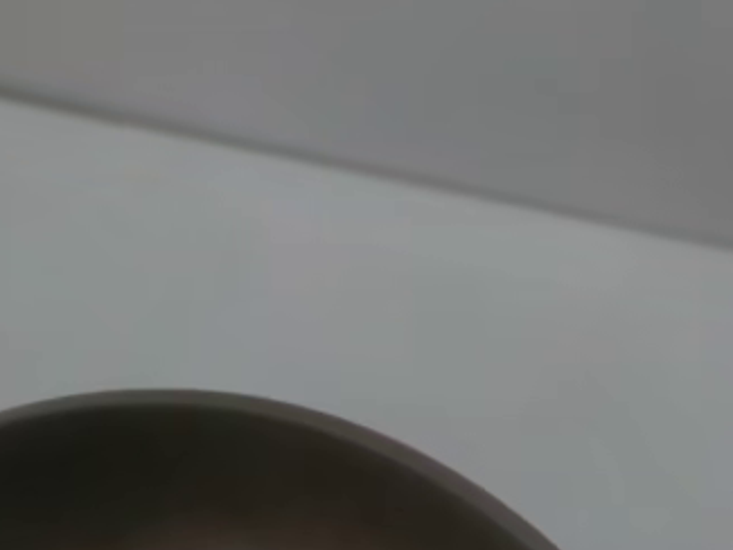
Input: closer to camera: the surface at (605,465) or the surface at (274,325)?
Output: surface at (605,465)
